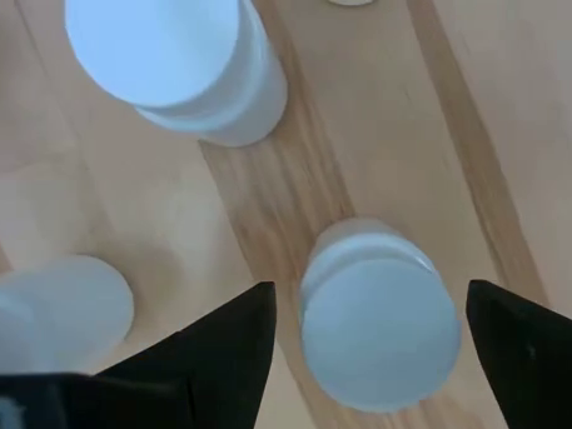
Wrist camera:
Query: If you guide a person facing the camera toward the bottle at pixel [177, 55] by clock directions, with 12 straight ahead, is it closer to 9 o'clock or 3 o'clock?
Result: 3 o'clock
Query: Looking from the camera, where would a wedge on the white cap at pixel [379, 329] stop it from drifting sideways into the bottle at pixel [177, 55], right or left?
Result: left
